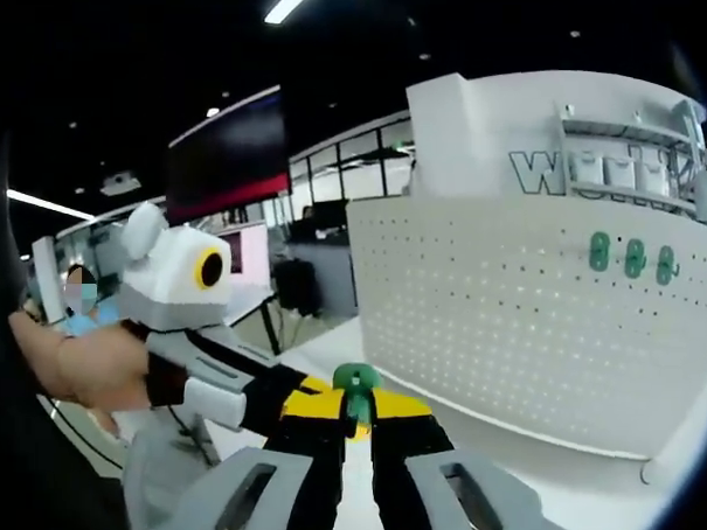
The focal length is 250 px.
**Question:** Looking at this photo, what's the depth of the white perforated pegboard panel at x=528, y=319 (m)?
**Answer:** 0.257

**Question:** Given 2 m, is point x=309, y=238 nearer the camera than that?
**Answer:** No

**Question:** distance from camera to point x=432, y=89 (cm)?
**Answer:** 220.2

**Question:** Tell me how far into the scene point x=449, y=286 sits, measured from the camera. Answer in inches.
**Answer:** 13.5

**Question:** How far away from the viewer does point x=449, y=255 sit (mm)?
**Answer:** 332

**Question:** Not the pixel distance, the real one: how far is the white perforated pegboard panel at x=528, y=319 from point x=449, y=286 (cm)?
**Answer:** 12.8

